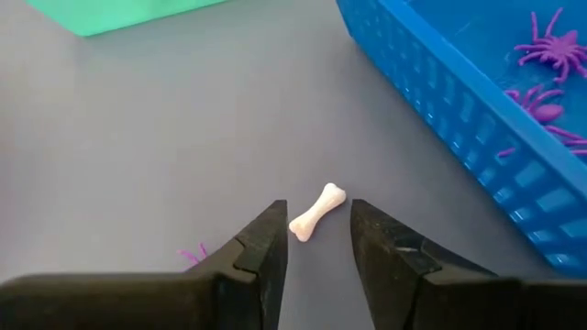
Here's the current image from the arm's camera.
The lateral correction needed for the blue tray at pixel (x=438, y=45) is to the right.
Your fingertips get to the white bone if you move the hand 0.005 m to the right, 0.002 m up and 0.010 m forward.
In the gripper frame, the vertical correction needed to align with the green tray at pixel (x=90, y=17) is 0.076 m up.
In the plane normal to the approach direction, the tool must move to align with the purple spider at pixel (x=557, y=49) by 0.089 m to the right and 0.056 m up.
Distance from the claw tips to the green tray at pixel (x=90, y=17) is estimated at 0.194 m.
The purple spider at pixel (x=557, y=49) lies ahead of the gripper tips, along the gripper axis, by 0.026 m.
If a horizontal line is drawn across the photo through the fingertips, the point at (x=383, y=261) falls below it.
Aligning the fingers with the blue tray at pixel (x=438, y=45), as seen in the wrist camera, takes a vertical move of 0.057 m up.
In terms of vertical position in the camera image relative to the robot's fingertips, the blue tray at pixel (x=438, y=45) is further up.
